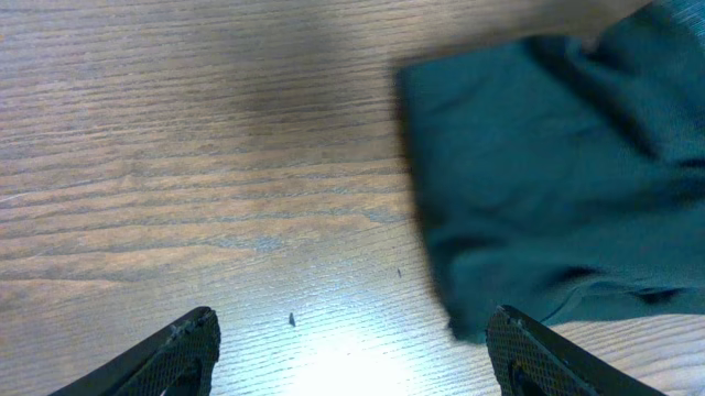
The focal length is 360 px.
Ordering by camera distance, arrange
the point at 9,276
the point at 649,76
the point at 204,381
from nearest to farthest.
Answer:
the point at 204,381 < the point at 9,276 < the point at 649,76

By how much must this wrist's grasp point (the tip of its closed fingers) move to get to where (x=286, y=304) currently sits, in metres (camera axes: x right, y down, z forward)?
(-0.046, 0.038, 0.149)

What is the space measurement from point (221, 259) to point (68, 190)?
0.354ft

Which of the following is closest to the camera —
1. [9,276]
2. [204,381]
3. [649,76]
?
[204,381]

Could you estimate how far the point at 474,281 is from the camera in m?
0.25

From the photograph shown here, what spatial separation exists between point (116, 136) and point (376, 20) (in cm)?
20.3

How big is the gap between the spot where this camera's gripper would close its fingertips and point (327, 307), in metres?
0.16

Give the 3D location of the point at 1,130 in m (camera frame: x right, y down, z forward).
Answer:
(-0.229, -0.044, 0.229)

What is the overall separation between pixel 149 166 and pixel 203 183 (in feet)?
0.12

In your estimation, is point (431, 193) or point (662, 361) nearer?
point (431, 193)

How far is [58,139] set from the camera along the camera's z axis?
9.18 inches

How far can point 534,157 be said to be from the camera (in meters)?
0.27

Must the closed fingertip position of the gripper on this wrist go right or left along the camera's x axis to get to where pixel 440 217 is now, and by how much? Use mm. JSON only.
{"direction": "right", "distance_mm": 61}

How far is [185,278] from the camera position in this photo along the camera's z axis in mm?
236

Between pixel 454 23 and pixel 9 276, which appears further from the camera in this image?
pixel 454 23

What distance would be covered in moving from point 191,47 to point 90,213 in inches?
5.17

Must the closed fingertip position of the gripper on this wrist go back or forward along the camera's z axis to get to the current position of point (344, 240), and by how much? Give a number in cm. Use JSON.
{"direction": "forward", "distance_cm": 15.8}

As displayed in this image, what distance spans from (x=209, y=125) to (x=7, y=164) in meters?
0.13

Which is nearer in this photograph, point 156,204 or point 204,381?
point 204,381

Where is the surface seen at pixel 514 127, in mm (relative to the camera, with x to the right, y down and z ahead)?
(122, -55, 272)

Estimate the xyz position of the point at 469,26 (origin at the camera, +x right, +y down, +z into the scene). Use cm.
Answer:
(9.1, -13.7, 28.3)

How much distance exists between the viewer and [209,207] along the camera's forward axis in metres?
0.24

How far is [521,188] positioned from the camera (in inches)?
10.46

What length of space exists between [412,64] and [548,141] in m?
0.12

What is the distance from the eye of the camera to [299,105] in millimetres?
258

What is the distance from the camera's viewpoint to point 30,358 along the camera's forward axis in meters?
0.22

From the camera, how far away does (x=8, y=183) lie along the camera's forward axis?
22.7 centimetres
